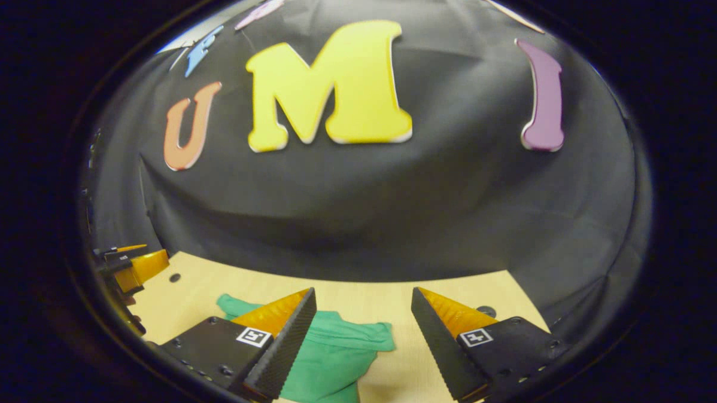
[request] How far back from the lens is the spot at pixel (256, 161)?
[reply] Approx. 36.5cm
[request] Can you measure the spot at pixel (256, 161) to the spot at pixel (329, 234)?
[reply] Approx. 24.4cm
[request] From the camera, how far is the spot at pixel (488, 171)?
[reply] Approx. 29.1cm
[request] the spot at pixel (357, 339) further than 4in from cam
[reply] Yes
